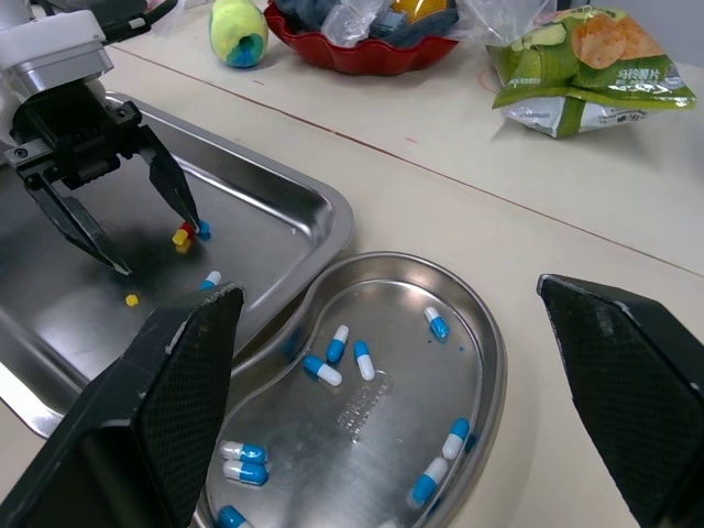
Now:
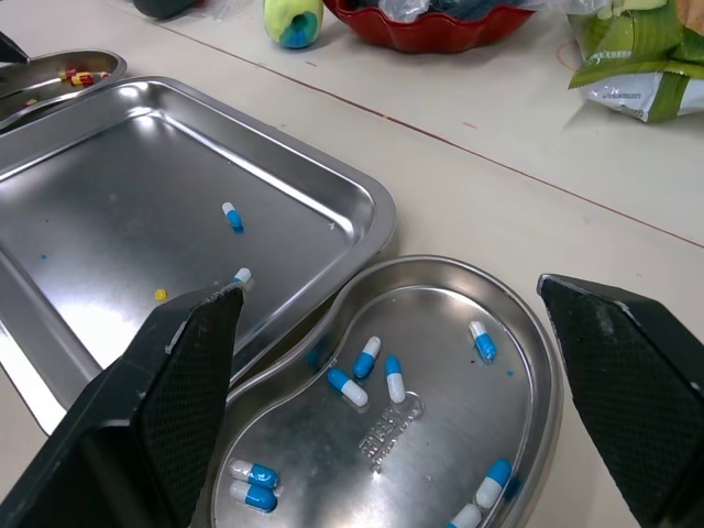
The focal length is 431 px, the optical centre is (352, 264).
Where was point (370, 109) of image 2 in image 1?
[318, 125]
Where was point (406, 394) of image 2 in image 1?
[375, 372]
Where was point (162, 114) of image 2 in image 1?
hidden
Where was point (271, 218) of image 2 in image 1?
[234, 225]
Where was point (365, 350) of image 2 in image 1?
[336, 337]
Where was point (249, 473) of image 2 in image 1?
[241, 451]
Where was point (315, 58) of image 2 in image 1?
[261, 77]
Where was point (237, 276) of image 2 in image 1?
[208, 279]
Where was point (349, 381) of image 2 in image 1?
[323, 365]
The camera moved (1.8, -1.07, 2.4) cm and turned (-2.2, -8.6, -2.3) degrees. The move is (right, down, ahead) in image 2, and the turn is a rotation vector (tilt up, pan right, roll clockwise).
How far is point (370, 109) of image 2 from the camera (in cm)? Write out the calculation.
Match in image 1: (318, 125)
Lens distortion: small
Without the rotation = (318, 125) rotated by (2.2, 8.6, 2.3) degrees = (389, 106)
Shift in x = 389 - 370 = 19 px
Pixels from centre = 389 - 352 = 37 px
Depth = (focal length * move right - pixels from centre * move ahead) / shift = (431 * 1.8 - 37 * 2.4) / 19 = (775.8 - 88.8) / 19 = 687 / 19 = 36.2 cm
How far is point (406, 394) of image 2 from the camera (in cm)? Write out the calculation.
Match in image 1: (375, 372)
Lens distortion: small
Without the rotation = (375, 372) rotated by (2.2, 8.6, 2.3) degrees = (436, 359)
Shift in y = 359 - 394 = -35 px
Pixels from centre = 359 - 264 = 95 px
Depth = (focal length * move down - pixels from centre * move ahead) / shift = (431 * (-1.07) - 95 * 2.4) / (-35) = (-461.17 - 228) / (-35) = -689.17 / (-35) = 19.7 cm
